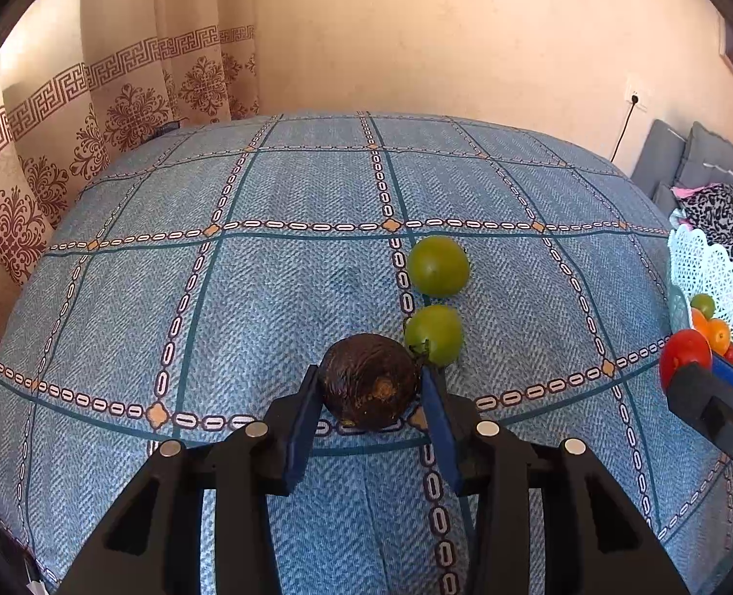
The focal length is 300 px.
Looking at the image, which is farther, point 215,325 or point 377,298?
point 377,298

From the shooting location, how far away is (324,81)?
0.805m

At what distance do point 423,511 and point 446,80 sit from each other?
1.115 meters

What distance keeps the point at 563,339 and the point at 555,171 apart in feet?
0.838

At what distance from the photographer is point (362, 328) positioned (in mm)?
153

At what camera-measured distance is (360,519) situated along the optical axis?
0.317 feet

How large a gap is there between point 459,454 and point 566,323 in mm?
135

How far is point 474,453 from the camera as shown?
71 mm

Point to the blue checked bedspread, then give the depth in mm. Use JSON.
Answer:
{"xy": [288, 286], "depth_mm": 164}

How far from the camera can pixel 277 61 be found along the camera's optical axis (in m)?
0.731

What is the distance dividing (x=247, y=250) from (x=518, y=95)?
1.140 meters

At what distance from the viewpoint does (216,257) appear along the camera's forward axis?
0.172 m

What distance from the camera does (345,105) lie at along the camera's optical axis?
87.9cm

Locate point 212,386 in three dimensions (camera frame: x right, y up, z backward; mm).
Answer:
(-73, -42, -124)

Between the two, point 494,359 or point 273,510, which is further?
point 494,359

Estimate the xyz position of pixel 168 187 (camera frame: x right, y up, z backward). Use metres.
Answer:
(-0.188, 0.104, -0.224)

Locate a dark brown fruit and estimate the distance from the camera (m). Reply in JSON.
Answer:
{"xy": [369, 379], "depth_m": 0.107}

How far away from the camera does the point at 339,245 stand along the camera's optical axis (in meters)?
0.189

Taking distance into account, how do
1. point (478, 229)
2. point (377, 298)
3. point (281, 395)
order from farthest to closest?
point (478, 229), point (377, 298), point (281, 395)
